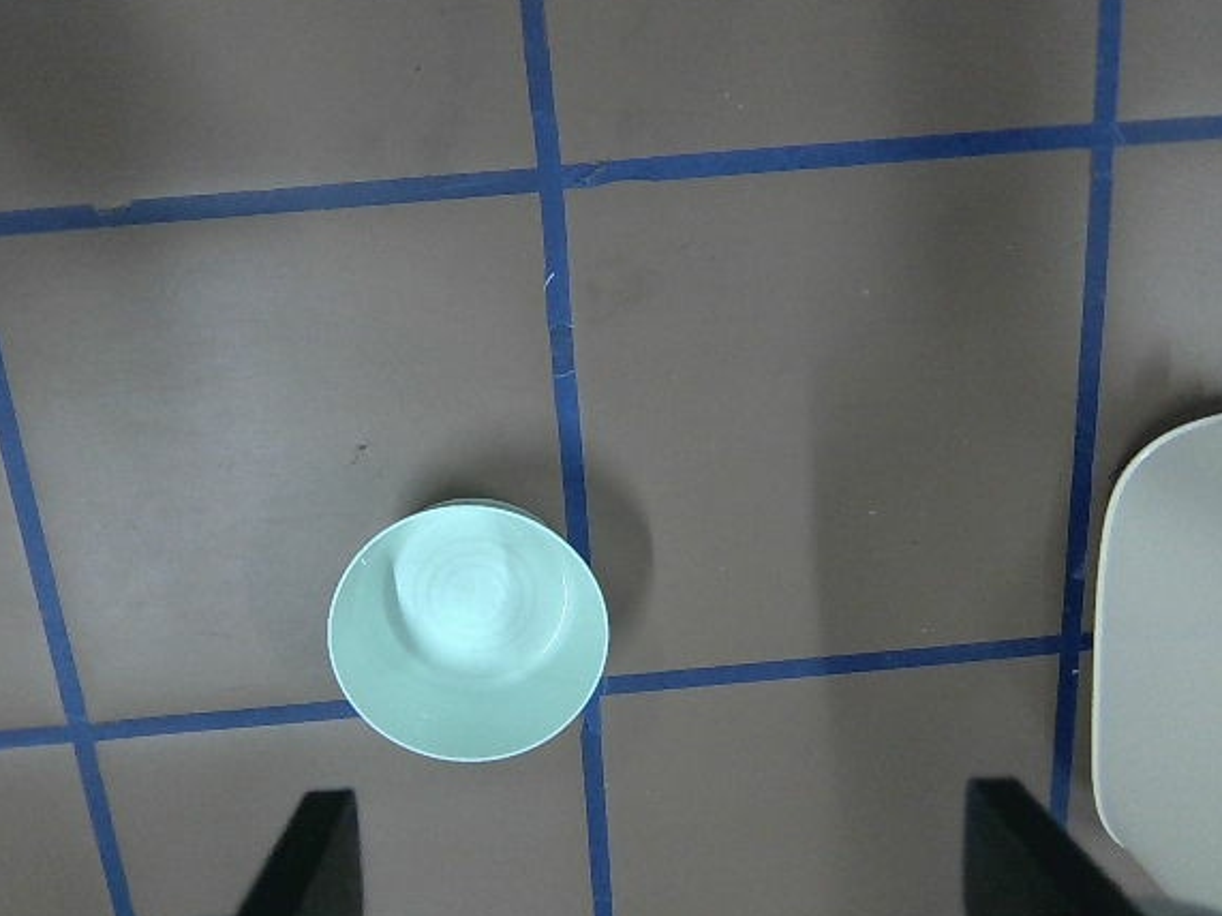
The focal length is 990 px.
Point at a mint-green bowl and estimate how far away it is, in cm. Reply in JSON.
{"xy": [465, 632], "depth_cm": 46.3}
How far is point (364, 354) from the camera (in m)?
0.43
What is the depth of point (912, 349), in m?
0.44
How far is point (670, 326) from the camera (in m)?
0.43
